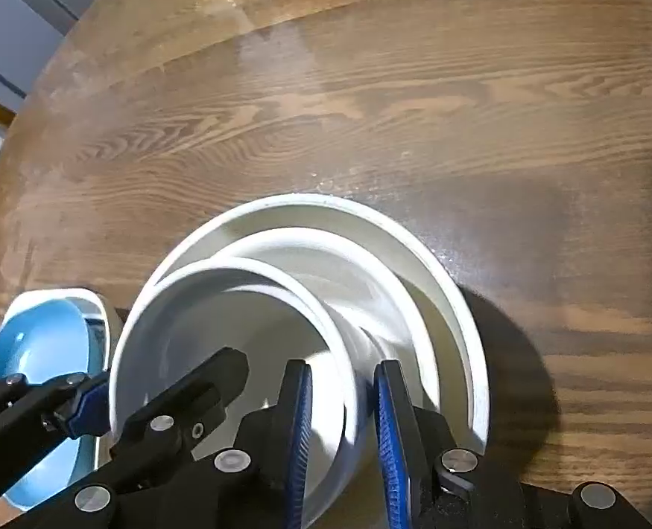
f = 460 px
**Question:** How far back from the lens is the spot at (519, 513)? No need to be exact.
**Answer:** 6 cm.

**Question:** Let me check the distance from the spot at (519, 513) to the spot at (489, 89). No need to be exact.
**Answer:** 20 cm.

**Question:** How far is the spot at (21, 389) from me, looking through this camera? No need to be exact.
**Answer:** 13 cm.

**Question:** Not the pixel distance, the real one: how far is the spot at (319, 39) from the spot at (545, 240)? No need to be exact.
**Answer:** 19 cm.

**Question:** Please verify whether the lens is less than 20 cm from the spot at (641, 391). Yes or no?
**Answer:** Yes.

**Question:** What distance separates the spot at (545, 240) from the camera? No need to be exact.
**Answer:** 17 cm.

